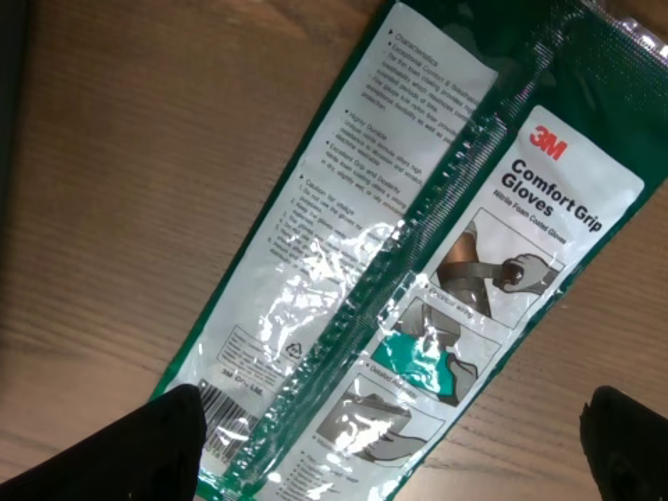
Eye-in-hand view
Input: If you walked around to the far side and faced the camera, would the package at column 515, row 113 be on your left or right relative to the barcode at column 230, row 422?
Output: Left.
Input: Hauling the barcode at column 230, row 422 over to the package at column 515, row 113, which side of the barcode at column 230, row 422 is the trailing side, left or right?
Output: Left.
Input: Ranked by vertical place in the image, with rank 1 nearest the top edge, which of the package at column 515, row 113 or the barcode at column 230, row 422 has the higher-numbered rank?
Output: The barcode.
